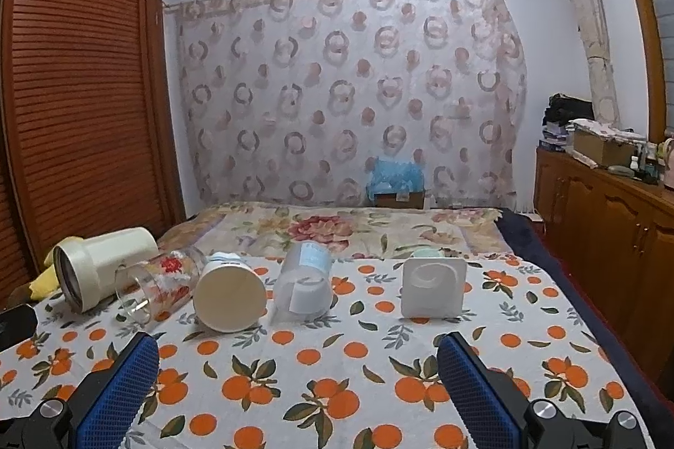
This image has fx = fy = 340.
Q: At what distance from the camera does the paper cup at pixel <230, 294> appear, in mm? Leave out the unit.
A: 316
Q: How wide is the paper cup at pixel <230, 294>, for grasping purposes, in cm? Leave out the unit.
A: 7.0
